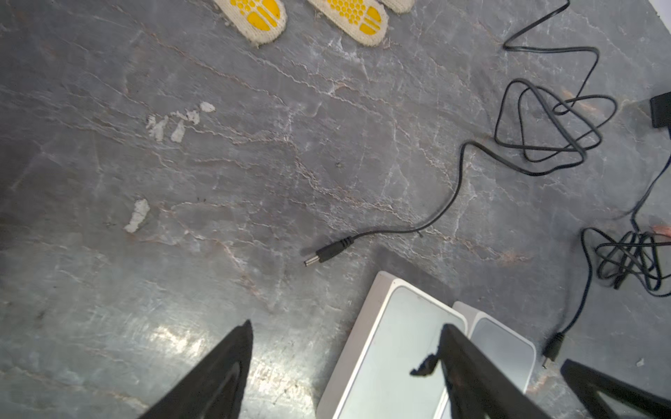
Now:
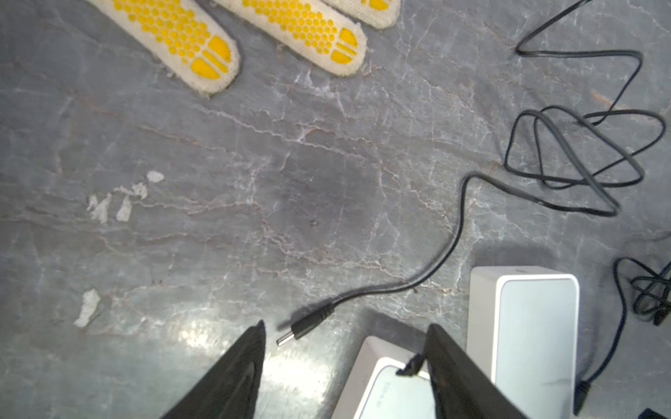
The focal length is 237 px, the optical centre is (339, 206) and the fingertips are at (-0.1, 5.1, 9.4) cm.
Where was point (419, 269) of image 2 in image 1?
[425, 217]
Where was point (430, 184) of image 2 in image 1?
[434, 145]
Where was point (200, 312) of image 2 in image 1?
[237, 232]
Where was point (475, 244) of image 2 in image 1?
[470, 201]
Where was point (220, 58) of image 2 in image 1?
[271, 15]
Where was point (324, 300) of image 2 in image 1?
[344, 233]
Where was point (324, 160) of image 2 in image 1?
[349, 113]
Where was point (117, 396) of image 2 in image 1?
[156, 301]
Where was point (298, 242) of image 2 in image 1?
[325, 180]
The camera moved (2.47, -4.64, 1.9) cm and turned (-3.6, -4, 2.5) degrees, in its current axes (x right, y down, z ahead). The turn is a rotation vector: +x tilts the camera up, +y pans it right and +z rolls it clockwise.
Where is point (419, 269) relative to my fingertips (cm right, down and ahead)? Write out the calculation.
In image 1: (425, 217)
Lens distortion: small
With the camera's turn undone = (425, 217) rotated by (3.6, 4, -2.5) degrees = (444, 198)
Shift in y = 198 - 269 = -71 px
Pixels from centre = 198 - 206 = -8 px
Depth = (focal length * move down - pixels from centre * move ahead) / shift = (237 * (-4.64) - (-8) * 1.9) / (-71) = (-1099.68 - (-15.2)) / (-71) = -1084.48 / (-71) = 15.3 cm
Right of the camera: about 5.1 cm
Down from the camera: about 3.8 cm
From the fingertips = (right, down, depth) - fingertips = (5.1, 3.8, 15.3) - (-0.1, 5.1, 9.4) = (5.2, -1.3, 5.9) cm
Would closing now pinch that exact spot? no
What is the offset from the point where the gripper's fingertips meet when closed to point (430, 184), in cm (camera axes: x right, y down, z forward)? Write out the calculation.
In image 1: (434, 145)
Lens distortion: small
With the camera's turn undone = (434, 145) rotated by (3.6, 4, -2.5) degrees = (453, 122)
Shift in y = 122 - 184 = -62 px
Pixels from centre = 122 - 206 = -84 px
Depth = (focal length * move down - pixels from centre * move ahead) / shift = (237 * (-4.64) - (-84) * 1.9) / (-62) = (-1099.68 - (-159.6)) / (-62) = -940.08 / (-62) = 15.2 cm
Right of the camera = (x - centre x) * depth / focal length = (430 - 339) * 15.2 / 237 = 5.8 cm
Down from the camera = (y - centre y) * depth / focal length = (184 - 206) * 15.2 / 237 = -1.4 cm
From the fingertips = (right, down, depth) - fingertips = (5.8, -1.4, 15.2) - (-0.1, 5.1, 9.4) = (5.9, -6.5, 5.8) cm
Would closing now pinch that exact spot? no
